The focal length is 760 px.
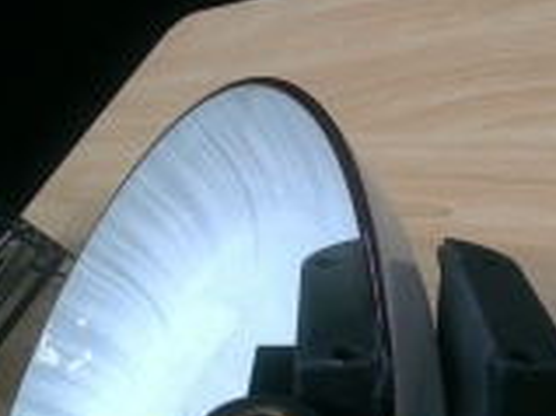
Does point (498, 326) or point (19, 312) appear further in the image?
point (19, 312)

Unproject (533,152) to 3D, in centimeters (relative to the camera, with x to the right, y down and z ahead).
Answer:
(10.2, -2.2, 30.0)

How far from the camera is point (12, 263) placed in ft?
1.51

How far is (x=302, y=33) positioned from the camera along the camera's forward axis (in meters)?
0.51

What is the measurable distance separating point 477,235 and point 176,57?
1.315 ft

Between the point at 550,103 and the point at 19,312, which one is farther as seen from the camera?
the point at 19,312

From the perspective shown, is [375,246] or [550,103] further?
[550,103]

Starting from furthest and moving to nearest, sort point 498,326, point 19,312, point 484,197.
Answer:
point 19,312 → point 484,197 → point 498,326

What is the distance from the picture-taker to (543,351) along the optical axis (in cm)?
7.5

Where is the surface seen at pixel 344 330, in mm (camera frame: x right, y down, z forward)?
(7, 13, 82)

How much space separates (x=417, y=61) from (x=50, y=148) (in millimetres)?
885

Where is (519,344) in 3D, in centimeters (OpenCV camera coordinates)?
(2.5, 1.4, 7.7)

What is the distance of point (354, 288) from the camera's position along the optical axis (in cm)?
9.1

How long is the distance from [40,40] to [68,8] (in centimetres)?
7.1

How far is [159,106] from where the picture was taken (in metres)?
0.59

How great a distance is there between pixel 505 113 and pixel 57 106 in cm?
97.0

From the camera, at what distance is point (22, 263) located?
0.46 metres

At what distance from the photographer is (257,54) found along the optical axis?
0.54 metres

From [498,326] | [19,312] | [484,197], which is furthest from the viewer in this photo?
[19,312]

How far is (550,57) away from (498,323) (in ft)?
0.92

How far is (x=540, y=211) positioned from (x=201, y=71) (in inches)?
14.04

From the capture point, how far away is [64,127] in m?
1.20

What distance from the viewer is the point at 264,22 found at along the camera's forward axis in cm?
56.6
